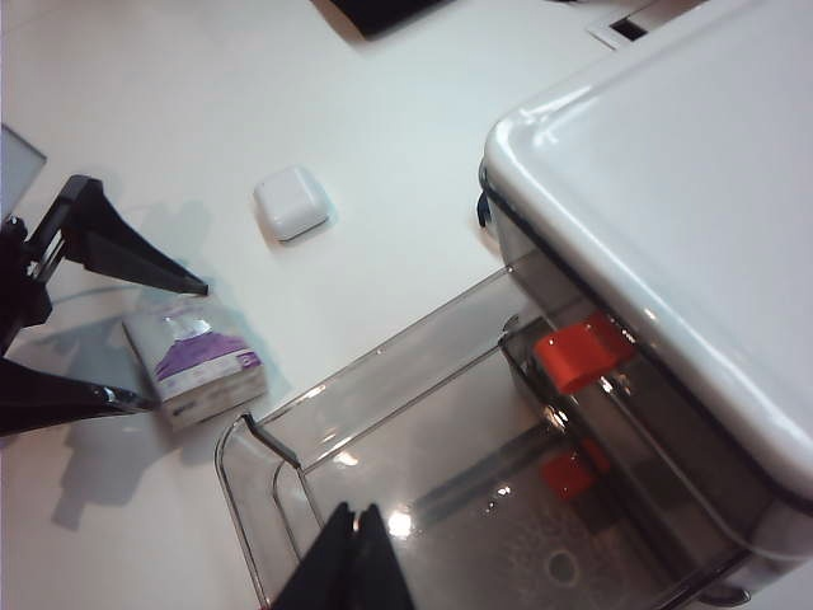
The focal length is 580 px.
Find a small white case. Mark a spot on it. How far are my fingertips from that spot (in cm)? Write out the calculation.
Where the fingertips would meet: at (359, 528), depth: about 9.6 cm
Small white case: at (292, 200), depth: about 38.8 cm
Ahead = object depth - fingertip depth = 38.8 - 9.6 = 29.2 cm
Right of the fingertips: about -7.2 cm
Down from the fingertips: about -10.6 cm
Straight-line distance = sqrt(ahead^2 + right^2 + down^2) = sqrt(29.2^2 + (-7.2)^2 + (-10.6)^2) = 31.9 cm
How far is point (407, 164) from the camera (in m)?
0.412
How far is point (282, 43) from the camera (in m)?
0.539
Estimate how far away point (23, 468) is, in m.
0.344
